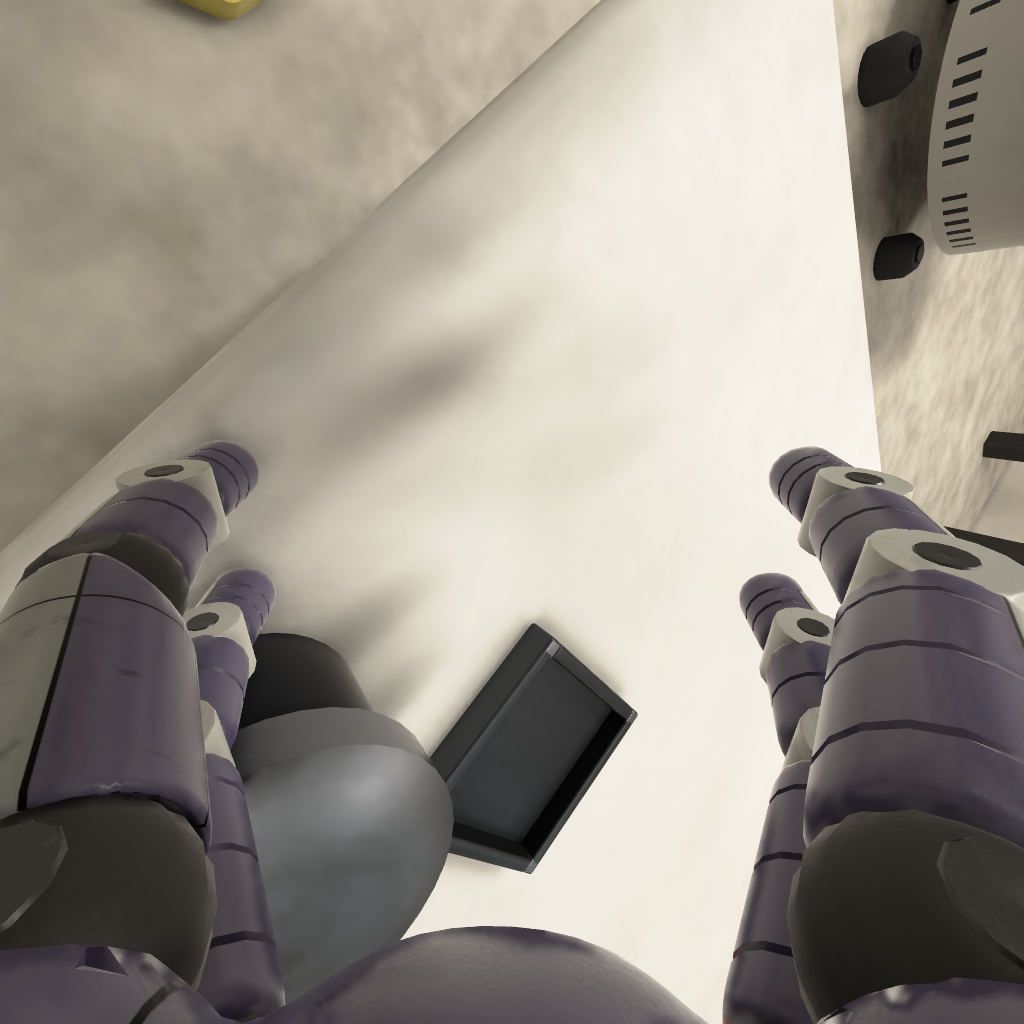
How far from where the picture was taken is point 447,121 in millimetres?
915

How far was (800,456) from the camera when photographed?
0.18m

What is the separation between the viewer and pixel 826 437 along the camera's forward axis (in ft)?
1.79

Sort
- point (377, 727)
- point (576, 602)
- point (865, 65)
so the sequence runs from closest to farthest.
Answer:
1. point (377, 727)
2. point (576, 602)
3. point (865, 65)

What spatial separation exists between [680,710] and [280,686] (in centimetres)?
45.4

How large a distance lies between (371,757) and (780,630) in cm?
15.6

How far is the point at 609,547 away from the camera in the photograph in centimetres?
37.2

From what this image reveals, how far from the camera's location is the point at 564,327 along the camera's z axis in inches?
11.46

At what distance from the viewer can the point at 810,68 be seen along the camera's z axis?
1.180 ft

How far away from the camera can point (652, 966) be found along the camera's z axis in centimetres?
67.7

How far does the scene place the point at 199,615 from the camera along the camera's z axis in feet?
0.57

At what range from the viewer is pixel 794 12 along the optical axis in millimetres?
334

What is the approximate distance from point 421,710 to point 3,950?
28.5 centimetres

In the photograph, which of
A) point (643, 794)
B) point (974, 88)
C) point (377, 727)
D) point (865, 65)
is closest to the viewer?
point (377, 727)

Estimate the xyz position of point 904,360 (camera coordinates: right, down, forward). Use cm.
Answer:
(218.6, -84.4, 257.3)

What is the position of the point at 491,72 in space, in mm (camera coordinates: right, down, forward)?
(-42, -893, 938)

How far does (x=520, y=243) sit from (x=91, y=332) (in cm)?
79.8

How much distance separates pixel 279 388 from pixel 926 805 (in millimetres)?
237

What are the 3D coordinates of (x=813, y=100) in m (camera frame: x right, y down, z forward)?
(0.243, -0.331, 0.372)

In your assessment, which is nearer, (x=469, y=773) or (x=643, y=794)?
(x=469, y=773)

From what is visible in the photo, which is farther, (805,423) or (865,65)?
(865,65)

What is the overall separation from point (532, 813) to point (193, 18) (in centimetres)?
113.6
